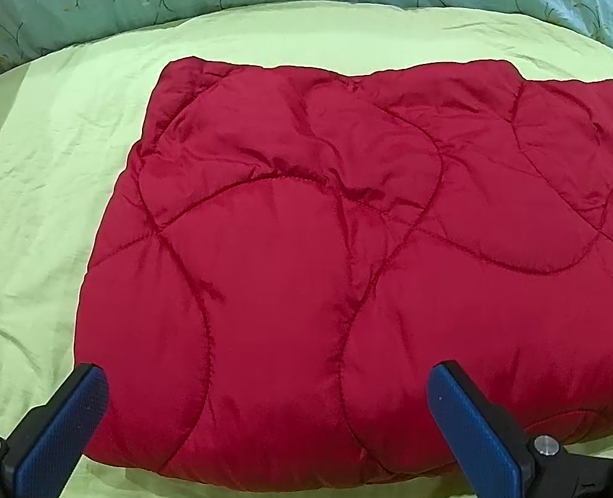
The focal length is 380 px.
> Give an estimate of the distance between the folded red quilted garment at (x=383, y=271) and the surface at (x=513, y=361). [mm] Return JSON.
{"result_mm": 75}
> Find the distance between the surface at (x=50, y=137) and the surface at (x=412, y=144). [mm] Return JSON.
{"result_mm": 404}
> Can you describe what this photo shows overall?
A red quilted item with curved stitching lies on a pale green cloth, with a teal patterned fabric along the top edge. Two dark gripper fingers with blue pads reach in from the bottom of the view.
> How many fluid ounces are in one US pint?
16 fluid ounces
> Say which is nearer to the lens: the surface at (x=188, y=328) or the surface at (x=513, y=361). Return JSON.
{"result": "surface at (x=513, y=361)"}
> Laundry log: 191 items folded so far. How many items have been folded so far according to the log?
191 items
> Work out whether the folded red quilted garment at (x=383, y=271) or the surface at (x=50, y=137) is the more distant one. Return JSON.
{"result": "surface at (x=50, y=137)"}
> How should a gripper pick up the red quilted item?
Gently pinch a thick edge and lift slowly
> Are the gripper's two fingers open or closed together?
Open
